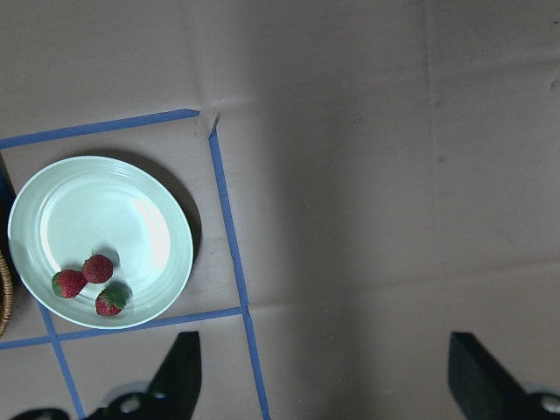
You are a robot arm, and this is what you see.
What is the distance between the camera and the plate (m)? -> About 0.454m.
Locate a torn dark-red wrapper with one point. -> I can't find the torn dark-red wrapper in this picture.
